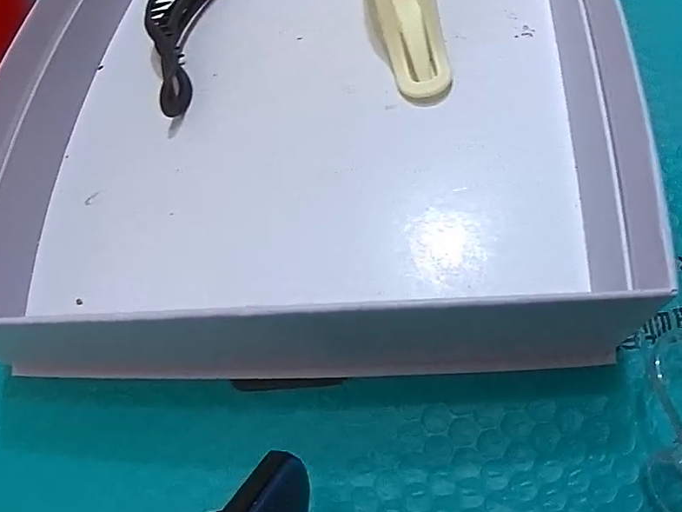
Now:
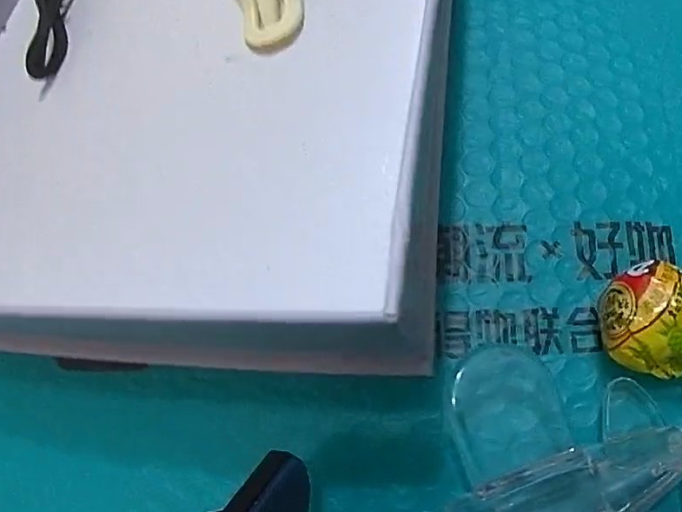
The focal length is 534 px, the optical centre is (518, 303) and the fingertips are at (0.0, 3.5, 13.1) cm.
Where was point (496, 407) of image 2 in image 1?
[666, 382]
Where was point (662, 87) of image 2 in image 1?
out of view
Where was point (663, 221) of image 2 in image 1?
out of view
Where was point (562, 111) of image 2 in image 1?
[674, 155]
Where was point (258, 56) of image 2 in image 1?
[414, 106]
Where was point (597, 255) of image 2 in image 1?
out of view
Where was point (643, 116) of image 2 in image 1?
out of view
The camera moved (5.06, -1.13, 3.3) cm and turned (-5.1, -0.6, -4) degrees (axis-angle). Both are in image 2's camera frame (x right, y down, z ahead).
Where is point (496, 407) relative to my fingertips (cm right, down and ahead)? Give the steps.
Same point in image 1: (666, 382)
Lens distortion: small
With the camera's turn undone = (666, 382) rotated by (5.1, 0.6, 4) degrees = (666, 344)
Parallax in x = 666 - 496 = 170 px
Pixels from centre = 666 - 518 = 148 px
Depth = (focal length * move right - pixels from centre * move ahead) / parallax = (534 * 5.06 - 148 * 3.3) / 170 = (2702.04 - 488.4) / 170 = 2213.64 / 170 = 13.0 cm
Right of the camera = (x - centre x) * depth / focal length = (496 - 518) * 13.0 / 534 = -0.5 cm
Down from the camera = (y - centre y) * depth / focal length = (407 - 303) * 13.0 / 534 = 2.5 cm
Offset = (right, down, depth) - fingertips = (-0.5, 2.5, 13.0) - (0.0, 3.5, 13.1) = (-0.5, -1.0, -0.1) cm
Would closing now pinch that exact spot? yes
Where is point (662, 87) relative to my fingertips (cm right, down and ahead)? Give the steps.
Same point in image 1: out of view, so can't triangulate
Depth: about 15.1 cm
Right of the camera: about 4.4 cm
Down from the camera: about -6.7 cm
Offset = (right, down, depth) - fingertips = (4.4, -6.7, 15.1) - (0.0, 3.5, 13.1) = (4.4, -10.2, 2.0) cm
Would closing now pinch that exact spot? no
